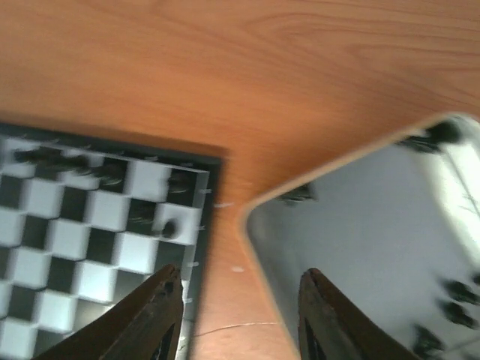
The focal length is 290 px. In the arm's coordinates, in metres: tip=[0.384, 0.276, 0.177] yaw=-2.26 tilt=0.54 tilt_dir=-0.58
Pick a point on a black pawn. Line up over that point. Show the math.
Black pawn: at (459, 292)
Spot straight below the gripper: (257, 225)
Gap right in the image ≈ 0.169 m
Gap up in the image ≈ -0.056 m
Image right, in the arm's axes = (cos(yaw), sin(yaw)) = (cos(-2.26), sin(-2.26)) = (-0.636, -0.772)
Image up, in the arm's axes = (-sin(yaw), cos(yaw)) = (0.772, -0.636)
Move = gap right * image right + gap up * image up = 0.169 * (-0.636, -0.772) + (-0.056) * (0.772, -0.636) = (-0.151, -0.095) m
New position = tip + move = (0.384, 0.276) + (-0.151, -0.095) = (0.233, 0.181) m
Length of the move = sqrt((-0.151)^2 + (-0.095)^2) = 0.178 m
Lined up before moving (within 0.02 m)? 0.178 >= 0.02, so no
